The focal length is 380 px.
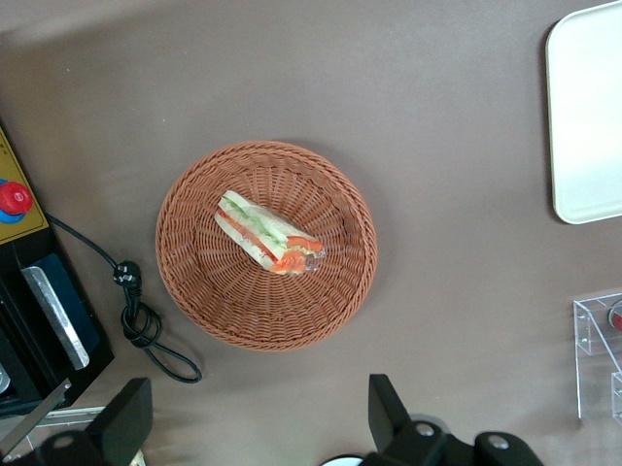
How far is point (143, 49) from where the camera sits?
47.7 cm

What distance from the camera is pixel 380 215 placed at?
52.8 centimetres

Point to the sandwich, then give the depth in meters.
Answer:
(268, 234), 0.429 meters

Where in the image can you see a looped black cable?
[147, 324]

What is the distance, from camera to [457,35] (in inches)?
18.15

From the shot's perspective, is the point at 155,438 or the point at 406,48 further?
the point at 155,438

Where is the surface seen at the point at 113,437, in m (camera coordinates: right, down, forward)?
(-0.060, 0.059, 0.111)

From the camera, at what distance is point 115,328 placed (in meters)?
0.598

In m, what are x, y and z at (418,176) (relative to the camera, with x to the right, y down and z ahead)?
(0.142, -0.084, 0.512)

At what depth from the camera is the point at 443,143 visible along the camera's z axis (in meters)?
0.498

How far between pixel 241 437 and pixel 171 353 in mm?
199

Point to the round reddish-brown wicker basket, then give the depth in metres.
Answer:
(195,282), 0.540 metres

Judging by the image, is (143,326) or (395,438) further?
(143,326)

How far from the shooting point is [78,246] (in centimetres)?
55.9

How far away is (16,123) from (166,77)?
0.222 metres

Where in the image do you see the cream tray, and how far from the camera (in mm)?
(588, 116), 479 mm

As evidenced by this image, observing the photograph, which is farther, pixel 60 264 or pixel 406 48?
pixel 60 264

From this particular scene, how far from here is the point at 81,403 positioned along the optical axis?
0.642 metres

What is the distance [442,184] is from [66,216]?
539 millimetres

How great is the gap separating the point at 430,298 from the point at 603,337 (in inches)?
10.86

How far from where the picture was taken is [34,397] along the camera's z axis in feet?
1.517
